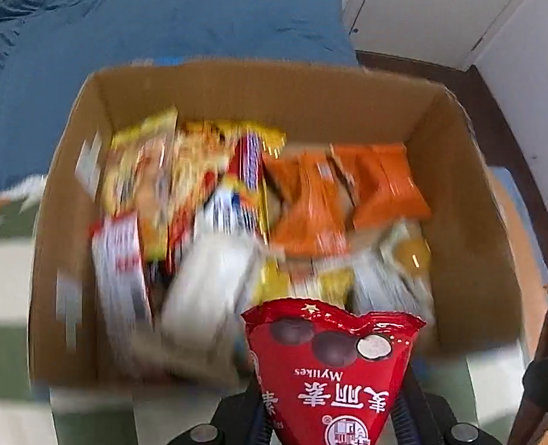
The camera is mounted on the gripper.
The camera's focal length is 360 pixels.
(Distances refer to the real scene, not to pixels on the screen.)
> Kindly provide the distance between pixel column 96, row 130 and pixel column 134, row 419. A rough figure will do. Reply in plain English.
Measured point to point, pixel column 96, row 130 and pixel column 134, row 419 are 10 in apart.
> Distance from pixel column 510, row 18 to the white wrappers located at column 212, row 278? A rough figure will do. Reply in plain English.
The white wrappers located at column 212, row 278 and pixel column 510, row 18 sit about 84 in from each other.
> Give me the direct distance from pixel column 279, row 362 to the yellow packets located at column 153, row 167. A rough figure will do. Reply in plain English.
Pixel column 279, row 362 and the yellow packets located at column 153, row 167 are 9 in apart.
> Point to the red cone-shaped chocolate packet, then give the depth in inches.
column 334, row 389, 3 in
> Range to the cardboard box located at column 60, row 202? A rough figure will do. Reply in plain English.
The cardboard box located at column 60, row 202 appears at a camera distance of 9 in.
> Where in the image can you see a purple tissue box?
No purple tissue box in view, so I can't say.
